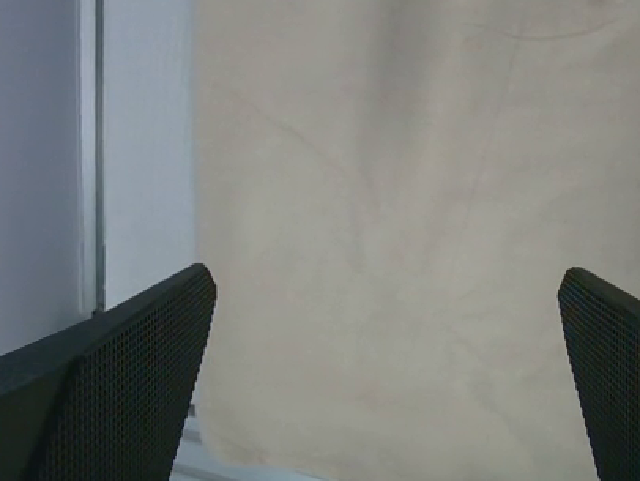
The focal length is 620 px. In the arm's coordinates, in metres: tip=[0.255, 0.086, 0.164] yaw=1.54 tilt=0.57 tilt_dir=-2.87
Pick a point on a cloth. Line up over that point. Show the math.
Cloth: pixel (423, 139)
Where the gripper would land: (449, 142)
Offset right in the image ≈ -0.012 m
Offset up in the image ≈ 0.001 m
Image right, in the arm's axes = (cos(yaw), sin(yaw)) = (cos(1.54), sin(1.54)) = (0.031, 1.000)
Image up, in the arm's axes = (-sin(yaw), cos(yaw)) = (-1.000, 0.031)
Move = offset right · image right + offset up · image up = -0.012 · (0.031, 1.000) + 0.001 · (-1.000, 0.031) = (-0.001, -0.012) m
Target = tip + move = (0.255, 0.086) + (-0.001, -0.012) = (0.254, 0.074) m
Distance to move = √((-0.001)² + (-0.012)²) = 0.012 m
Lined up already (within 0.02 m)? 0.012 < 0.02, so yes
